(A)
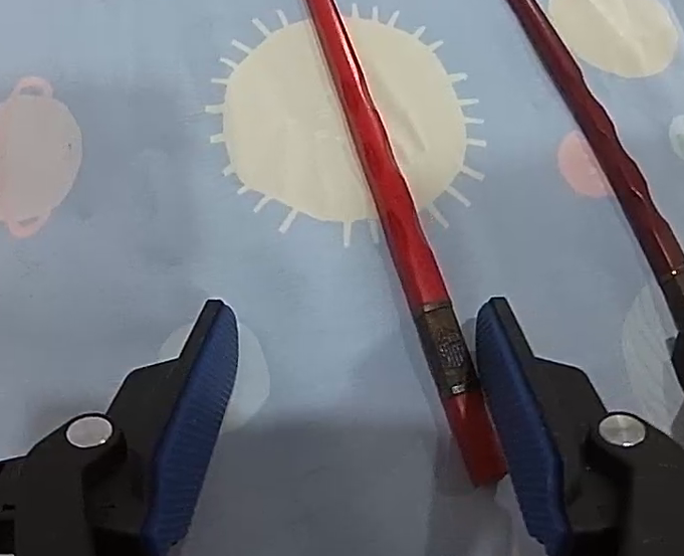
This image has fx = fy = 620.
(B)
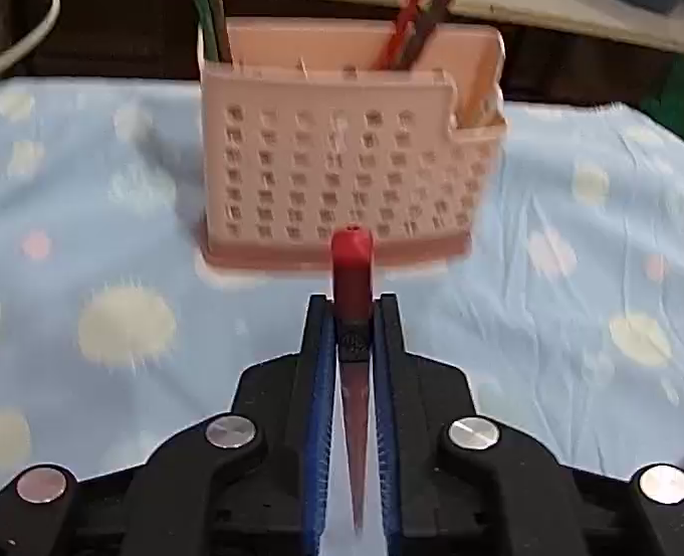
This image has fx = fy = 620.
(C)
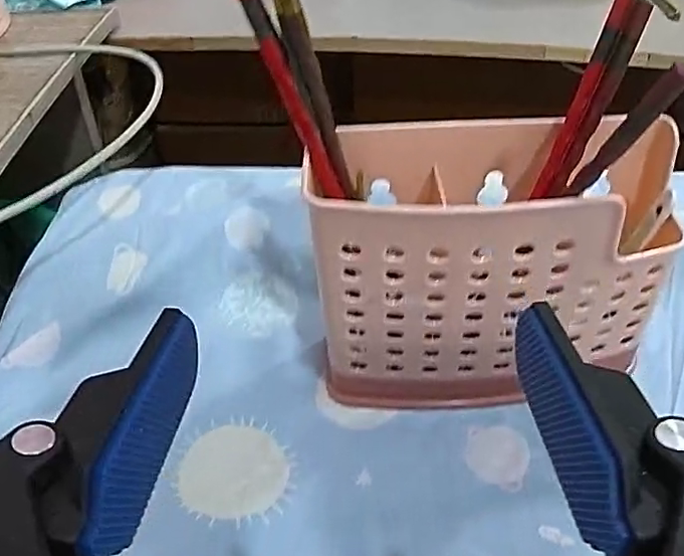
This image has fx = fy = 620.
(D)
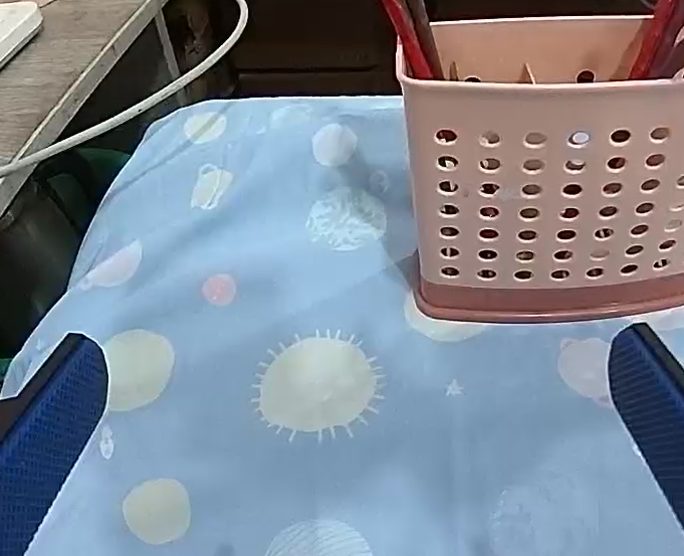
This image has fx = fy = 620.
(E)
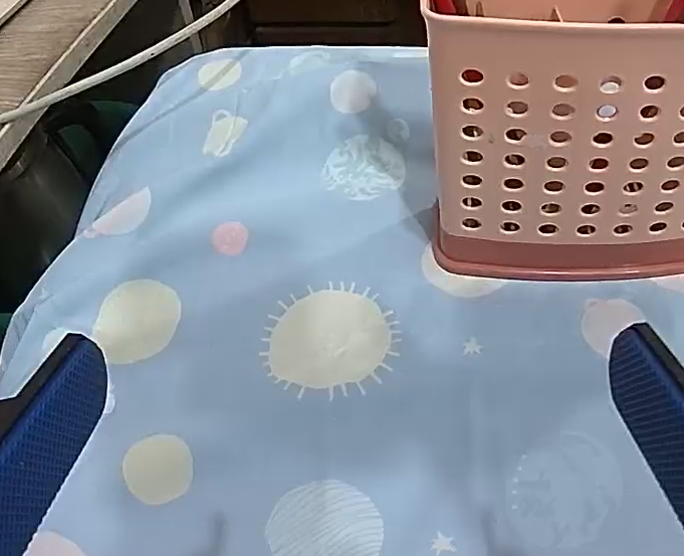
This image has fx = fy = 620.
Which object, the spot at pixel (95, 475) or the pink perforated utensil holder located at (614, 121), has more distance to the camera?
the spot at pixel (95, 475)
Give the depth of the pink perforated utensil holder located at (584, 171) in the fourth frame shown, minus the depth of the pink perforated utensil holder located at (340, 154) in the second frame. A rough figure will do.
-3 in
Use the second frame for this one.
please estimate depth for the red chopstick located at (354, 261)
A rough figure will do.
4 in
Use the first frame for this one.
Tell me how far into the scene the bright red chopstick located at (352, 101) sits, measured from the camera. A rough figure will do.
6 in
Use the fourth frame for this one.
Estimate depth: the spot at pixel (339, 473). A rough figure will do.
11 in
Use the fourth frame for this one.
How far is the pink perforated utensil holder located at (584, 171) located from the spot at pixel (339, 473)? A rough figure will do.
7 in
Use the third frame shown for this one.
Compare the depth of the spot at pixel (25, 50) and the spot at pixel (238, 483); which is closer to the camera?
the spot at pixel (238, 483)
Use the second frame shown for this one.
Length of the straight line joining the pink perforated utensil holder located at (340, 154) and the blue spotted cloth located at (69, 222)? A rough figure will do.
8 in
